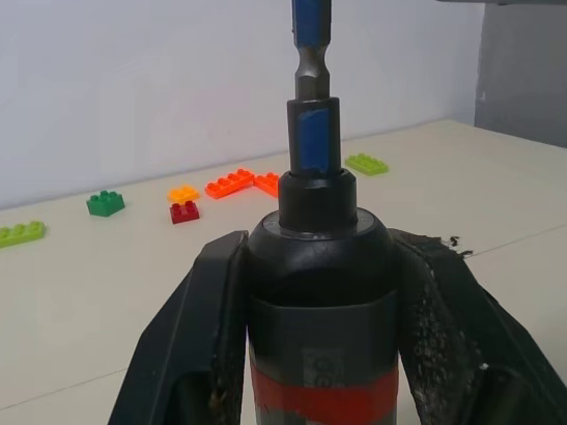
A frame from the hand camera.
**Question:** What's the z-distance of the electric screwdriver @ (x=322, y=299) from the camera, in mm?
**Answer:** 79 millimeters

**Question:** Can you tell how far the spot at pixel (x=341, y=195) is from the camera, in mm?
**Answer:** 82 millimeters

**Question:** Find the distance between the spot at pixel (x=112, y=195) and the camera. Use mm.
**Answer:** 515 millimeters

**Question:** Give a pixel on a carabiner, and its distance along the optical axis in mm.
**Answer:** no carabiner in view

